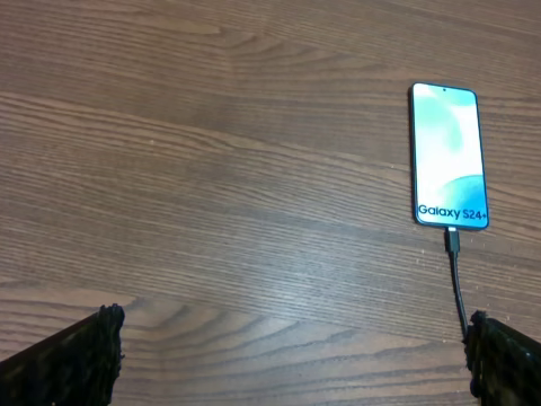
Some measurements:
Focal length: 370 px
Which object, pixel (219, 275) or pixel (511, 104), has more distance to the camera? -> The farther one is pixel (511, 104).
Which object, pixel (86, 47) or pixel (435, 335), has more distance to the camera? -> The farther one is pixel (86, 47).
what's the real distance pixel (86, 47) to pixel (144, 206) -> My estimate is 17.9 centimeters.
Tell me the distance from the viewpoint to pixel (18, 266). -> 30.8 centimeters.
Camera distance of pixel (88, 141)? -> 34.5 centimeters from the camera.
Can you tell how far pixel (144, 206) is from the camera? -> 33.0 centimeters.
